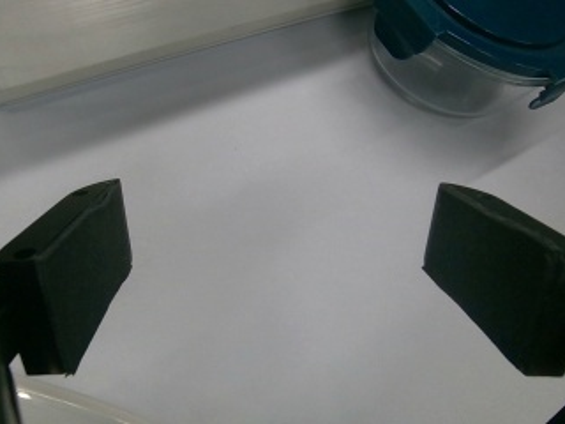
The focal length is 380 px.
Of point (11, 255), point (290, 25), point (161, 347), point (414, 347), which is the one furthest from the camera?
point (290, 25)

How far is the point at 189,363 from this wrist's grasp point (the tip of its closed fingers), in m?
0.114

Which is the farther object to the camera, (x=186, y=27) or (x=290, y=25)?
(x=290, y=25)

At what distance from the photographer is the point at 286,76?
275mm

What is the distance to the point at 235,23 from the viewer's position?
26.4 cm

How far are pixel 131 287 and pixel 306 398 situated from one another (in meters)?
0.103

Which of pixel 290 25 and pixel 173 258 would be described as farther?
pixel 290 25

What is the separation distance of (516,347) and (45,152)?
0.751 feet

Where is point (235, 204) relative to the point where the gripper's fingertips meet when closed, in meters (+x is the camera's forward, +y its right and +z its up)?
(0.115, -0.024, 0.000)

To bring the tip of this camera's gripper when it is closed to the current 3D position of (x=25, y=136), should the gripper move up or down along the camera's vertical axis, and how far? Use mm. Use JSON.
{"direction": "up", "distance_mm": 38}

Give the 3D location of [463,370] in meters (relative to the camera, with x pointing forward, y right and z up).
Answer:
(0.215, 0.098, -0.086)

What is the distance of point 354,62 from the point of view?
29.8 centimetres

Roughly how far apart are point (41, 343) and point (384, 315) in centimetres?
18.3

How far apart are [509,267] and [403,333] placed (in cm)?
14.5

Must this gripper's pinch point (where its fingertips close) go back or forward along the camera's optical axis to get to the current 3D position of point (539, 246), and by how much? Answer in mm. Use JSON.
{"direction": "back", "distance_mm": 32}

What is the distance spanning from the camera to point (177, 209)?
213 mm

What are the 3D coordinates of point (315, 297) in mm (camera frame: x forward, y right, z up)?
(211, 17, -47)

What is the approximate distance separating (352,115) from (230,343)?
0.175 m

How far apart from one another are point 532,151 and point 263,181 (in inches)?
8.37

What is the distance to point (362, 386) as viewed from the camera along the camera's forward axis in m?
0.198

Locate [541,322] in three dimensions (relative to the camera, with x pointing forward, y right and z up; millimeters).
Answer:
(77, 49, -21)

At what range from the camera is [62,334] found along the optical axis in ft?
0.231

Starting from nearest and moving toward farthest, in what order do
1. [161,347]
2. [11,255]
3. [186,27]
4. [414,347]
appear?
[11,255] → [161,347] → [414,347] → [186,27]

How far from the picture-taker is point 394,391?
0.659 feet

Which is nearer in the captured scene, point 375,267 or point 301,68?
point 375,267

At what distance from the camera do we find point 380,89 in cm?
29.3

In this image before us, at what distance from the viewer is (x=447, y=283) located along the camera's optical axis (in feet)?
0.331
